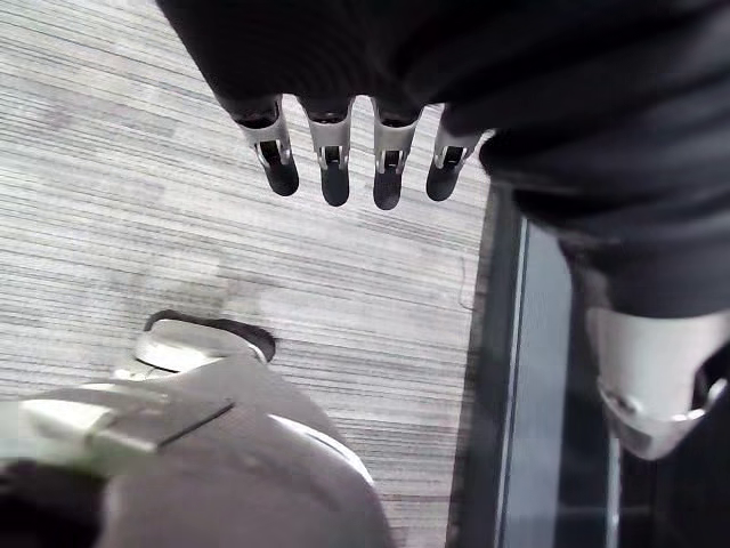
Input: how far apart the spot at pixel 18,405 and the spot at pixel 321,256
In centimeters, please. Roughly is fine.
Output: Estimated: 50 cm.
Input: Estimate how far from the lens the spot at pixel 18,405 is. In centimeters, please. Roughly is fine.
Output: It's 12 cm away.
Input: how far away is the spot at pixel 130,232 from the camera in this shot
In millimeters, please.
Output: Approximately 527 mm.
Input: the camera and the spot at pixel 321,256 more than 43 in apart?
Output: No.
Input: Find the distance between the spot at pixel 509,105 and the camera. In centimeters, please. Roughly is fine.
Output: Maybe 6 cm.
